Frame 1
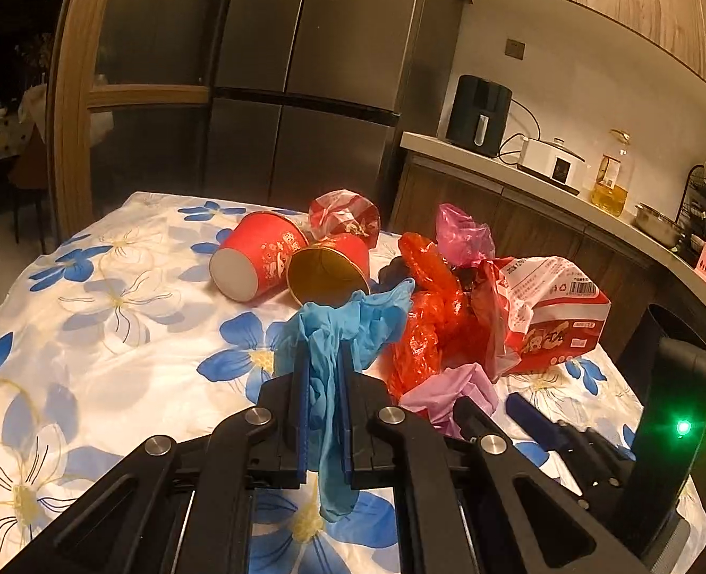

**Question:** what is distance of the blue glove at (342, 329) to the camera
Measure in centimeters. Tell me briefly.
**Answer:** Around 12.8 centimetres.

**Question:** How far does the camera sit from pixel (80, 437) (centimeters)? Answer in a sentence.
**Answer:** Its depth is about 12.0 centimetres.

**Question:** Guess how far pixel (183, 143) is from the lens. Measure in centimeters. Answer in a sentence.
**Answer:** It's 109.4 centimetres away.

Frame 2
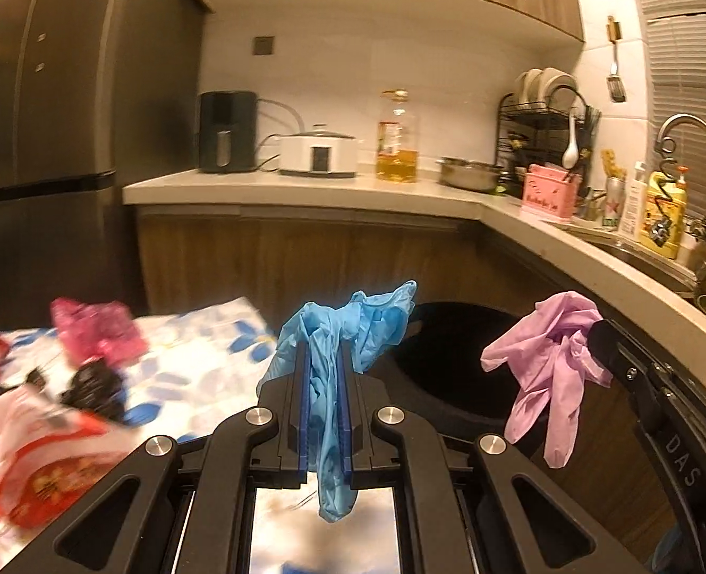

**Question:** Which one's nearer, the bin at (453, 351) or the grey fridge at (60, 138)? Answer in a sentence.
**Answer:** The bin is closer.

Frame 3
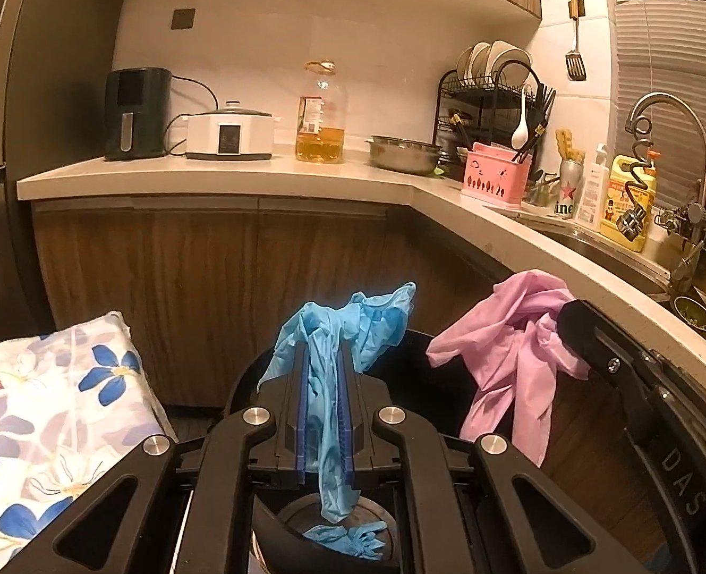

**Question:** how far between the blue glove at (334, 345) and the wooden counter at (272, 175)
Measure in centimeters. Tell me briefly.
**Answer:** 60.3 centimetres

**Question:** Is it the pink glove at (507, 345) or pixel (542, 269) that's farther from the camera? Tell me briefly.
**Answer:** Pixel (542, 269).

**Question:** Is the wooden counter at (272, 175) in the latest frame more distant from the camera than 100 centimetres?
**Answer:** nope

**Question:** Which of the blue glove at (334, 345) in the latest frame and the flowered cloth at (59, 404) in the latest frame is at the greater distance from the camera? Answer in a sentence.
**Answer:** The more distant is the flowered cloth.

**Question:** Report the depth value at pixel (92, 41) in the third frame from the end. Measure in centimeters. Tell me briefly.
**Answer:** Around 50.6 centimetres.

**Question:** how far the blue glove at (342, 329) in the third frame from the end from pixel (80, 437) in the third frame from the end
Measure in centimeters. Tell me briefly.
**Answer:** Roughly 16.0 centimetres in a straight line.

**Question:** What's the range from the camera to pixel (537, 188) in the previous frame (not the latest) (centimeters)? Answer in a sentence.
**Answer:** Pixel (537, 188) in the previous frame (not the latest) sits about 77.8 centimetres away.

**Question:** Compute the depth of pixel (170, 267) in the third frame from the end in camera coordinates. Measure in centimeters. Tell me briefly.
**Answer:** 28.9 centimetres.

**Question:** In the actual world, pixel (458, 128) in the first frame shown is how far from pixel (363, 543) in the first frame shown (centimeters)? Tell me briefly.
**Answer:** Straight line: 128.9 centimetres.

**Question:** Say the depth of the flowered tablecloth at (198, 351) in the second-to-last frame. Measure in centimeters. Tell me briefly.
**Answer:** Around 40.2 centimetres.

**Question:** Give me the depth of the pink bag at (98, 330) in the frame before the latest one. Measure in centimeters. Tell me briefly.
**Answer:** 29.2 centimetres or so.

